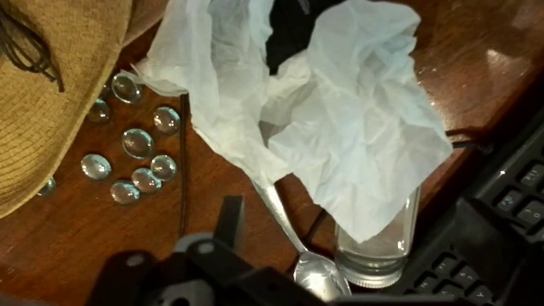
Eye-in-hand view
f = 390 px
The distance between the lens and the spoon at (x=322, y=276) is 11in.
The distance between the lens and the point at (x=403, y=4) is 8in.
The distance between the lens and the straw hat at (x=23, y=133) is 10in.
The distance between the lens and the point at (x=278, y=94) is 8in.
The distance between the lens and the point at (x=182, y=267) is 4in.
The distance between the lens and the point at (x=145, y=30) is 9in.
